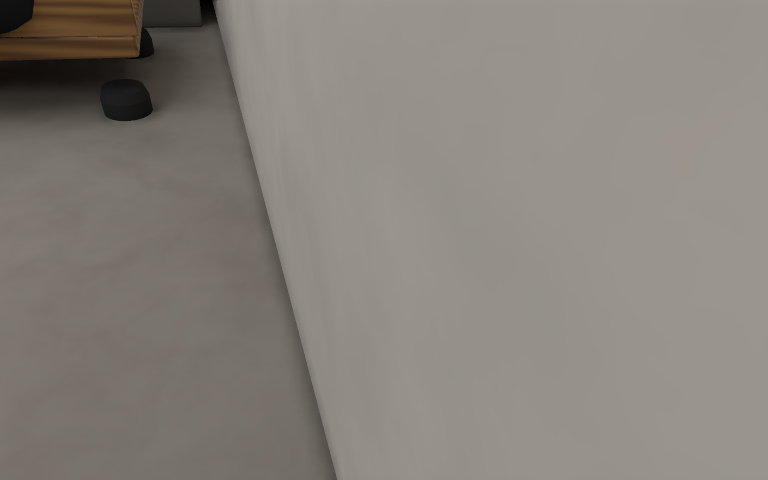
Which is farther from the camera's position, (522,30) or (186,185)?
(186,185)

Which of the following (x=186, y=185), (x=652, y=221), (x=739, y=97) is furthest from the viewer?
(x=186, y=185)

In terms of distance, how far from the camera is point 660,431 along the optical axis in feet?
0.448

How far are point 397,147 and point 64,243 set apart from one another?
41.25 inches

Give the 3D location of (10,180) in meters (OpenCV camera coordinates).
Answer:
(-0.934, -0.149, 1.224)

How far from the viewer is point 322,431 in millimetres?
794

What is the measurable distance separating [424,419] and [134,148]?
1349mm

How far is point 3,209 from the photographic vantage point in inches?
44.80

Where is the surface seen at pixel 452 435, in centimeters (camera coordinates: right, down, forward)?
(3.9, 11.2, 28.1)

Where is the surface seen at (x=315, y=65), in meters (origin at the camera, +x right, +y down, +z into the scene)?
(-0.067, -0.171, 0.481)

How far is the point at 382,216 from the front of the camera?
0.347m

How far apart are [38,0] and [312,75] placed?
121.9 centimetres

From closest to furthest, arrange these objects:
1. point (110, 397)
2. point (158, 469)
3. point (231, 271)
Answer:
point (158, 469) → point (110, 397) → point (231, 271)

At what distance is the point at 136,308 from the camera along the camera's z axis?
3.121 ft

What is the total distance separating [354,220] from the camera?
1.386 ft

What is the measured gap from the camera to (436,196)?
10.07 inches

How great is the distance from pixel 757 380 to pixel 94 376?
945 millimetres

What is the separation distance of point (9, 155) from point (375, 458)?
4.480ft

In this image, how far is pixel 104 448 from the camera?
741mm

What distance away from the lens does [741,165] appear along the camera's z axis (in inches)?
4.15

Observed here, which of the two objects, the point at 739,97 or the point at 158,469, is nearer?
the point at 739,97

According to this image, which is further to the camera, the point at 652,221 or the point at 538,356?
the point at 538,356

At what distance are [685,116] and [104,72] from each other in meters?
2.041
